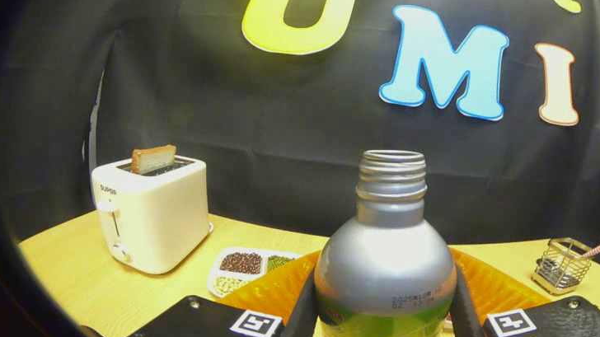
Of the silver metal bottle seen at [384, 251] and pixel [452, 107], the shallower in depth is the silver metal bottle seen at [384, 251].
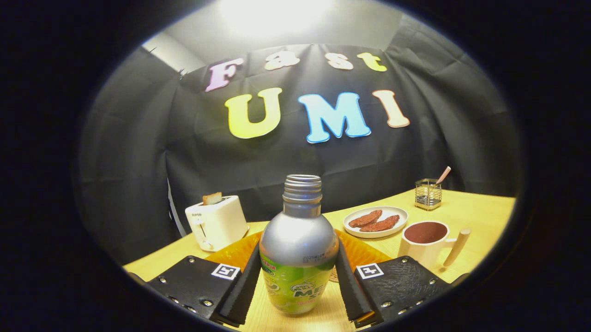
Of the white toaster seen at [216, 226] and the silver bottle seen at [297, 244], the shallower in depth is the silver bottle.
